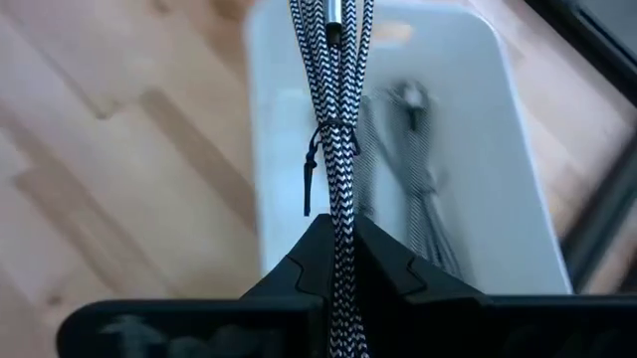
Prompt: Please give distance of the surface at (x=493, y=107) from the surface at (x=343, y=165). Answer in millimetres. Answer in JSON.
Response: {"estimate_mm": 129}

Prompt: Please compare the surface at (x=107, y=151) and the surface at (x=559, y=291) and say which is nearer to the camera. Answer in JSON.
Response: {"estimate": "surface at (x=559, y=291)"}

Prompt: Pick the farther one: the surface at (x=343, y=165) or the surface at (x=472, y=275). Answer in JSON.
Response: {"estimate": "surface at (x=472, y=275)"}

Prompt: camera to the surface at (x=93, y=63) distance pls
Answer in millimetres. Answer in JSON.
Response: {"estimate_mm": 214}

